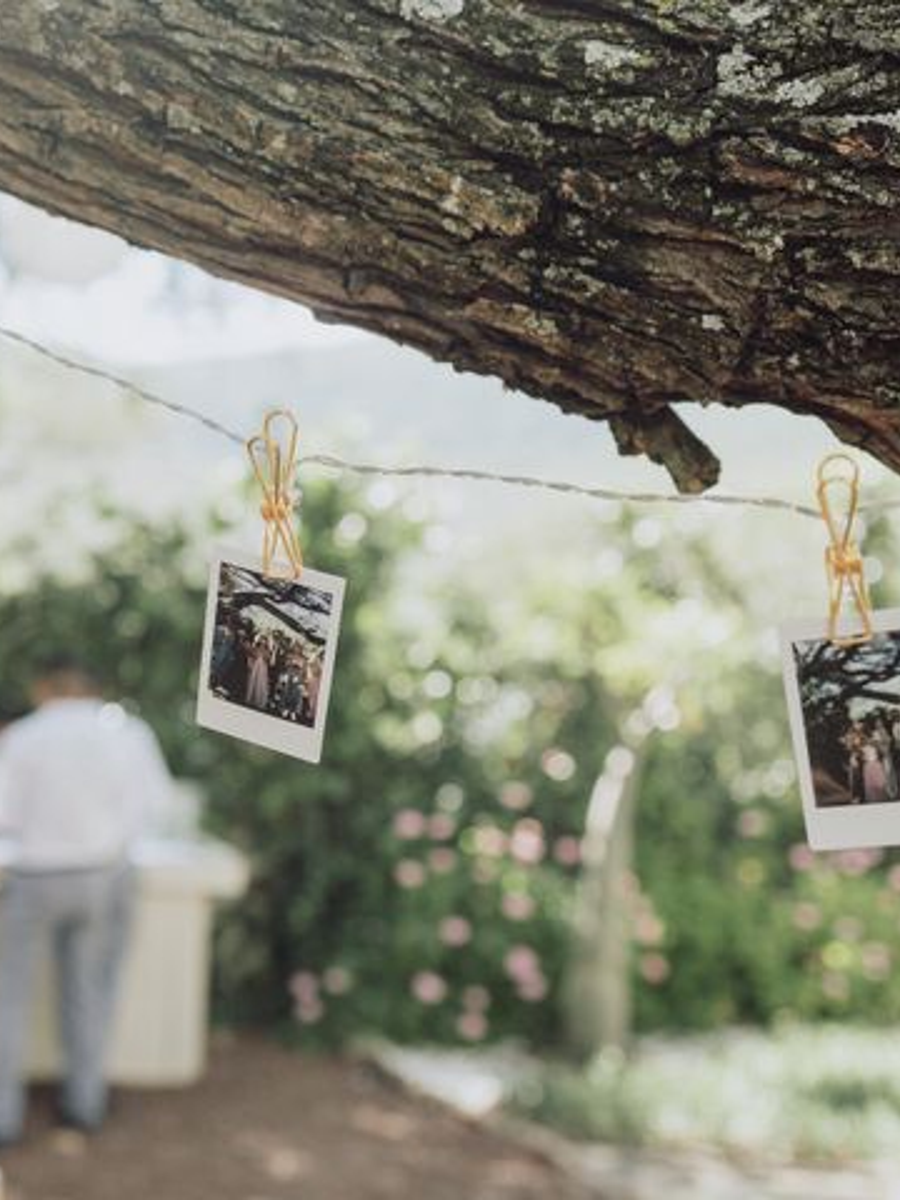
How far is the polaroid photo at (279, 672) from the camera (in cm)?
161.1
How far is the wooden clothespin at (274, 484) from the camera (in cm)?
162.2
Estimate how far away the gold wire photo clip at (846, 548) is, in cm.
150.4
